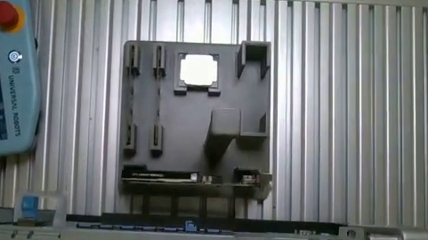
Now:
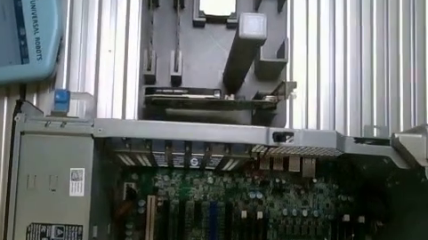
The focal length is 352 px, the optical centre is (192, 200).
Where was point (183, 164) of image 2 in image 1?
out of view
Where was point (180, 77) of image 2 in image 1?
[159, 151]
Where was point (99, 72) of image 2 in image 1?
[79, 143]
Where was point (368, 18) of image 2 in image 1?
[354, 82]
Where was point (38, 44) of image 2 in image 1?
[17, 119]
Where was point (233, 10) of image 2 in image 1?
[215, 78]
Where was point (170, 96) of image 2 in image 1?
[146, 180]
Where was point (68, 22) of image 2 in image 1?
[48, 92]
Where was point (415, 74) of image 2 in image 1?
[402, 140]
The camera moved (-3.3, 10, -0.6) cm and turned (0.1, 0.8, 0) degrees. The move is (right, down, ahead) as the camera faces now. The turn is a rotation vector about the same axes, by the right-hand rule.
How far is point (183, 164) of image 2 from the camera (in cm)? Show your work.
In image 1: out of view, so can't triangulate
Depth ≈ 44.3 cm
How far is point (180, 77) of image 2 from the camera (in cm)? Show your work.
In image 1: (159, 151)
Lens distortion: small
Corrected for the turn = (159, 151) rotated by (-0.1, -0.8, 0) degrees = (154, 152)
Disparity in y = 152 - 77 = 75 px
Pixels from centre = 152 - 200 = -48 px
Depth = (focal length * move down - pixels from centre * move ahead) / disparity = (352 * 10 - (-48) * (-0.6)) / 75 = (3520 - 28.8) / 75 = 3491.2 / 75 = 46.5 cm
